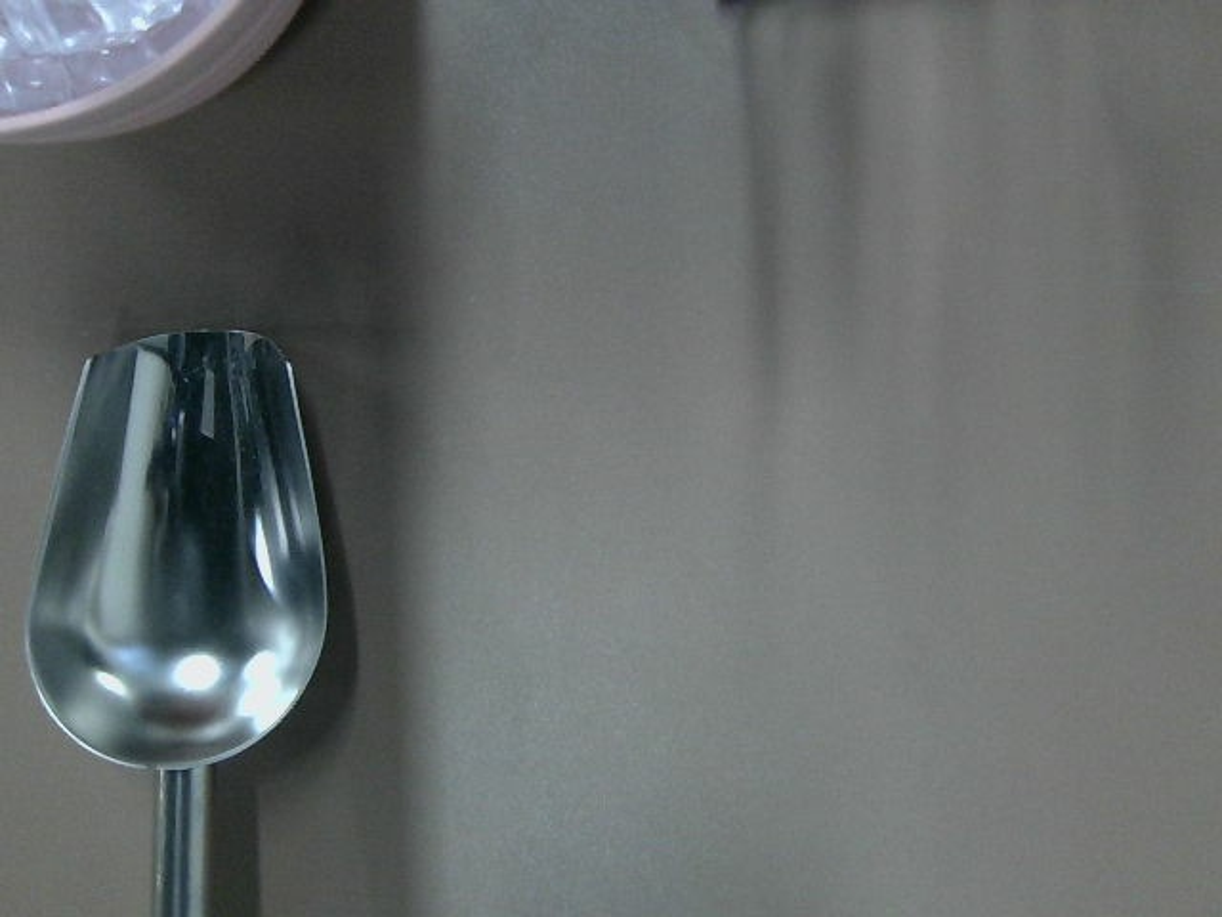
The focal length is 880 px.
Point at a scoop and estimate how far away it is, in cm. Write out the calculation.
Location: (176, 625)
Opposite edges: (33, 590), (320, 647)
Size in pixels = sqrt((320 - 33)^2 + (647 - 590)^2) = 293 px
Real size: about 9.3 cm
Distance = focal length * real size / size in pixels = 880 * 9.3 / 293 = 27.9 cm
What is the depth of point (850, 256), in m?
0.329
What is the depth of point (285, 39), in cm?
31.4
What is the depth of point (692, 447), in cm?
33.2
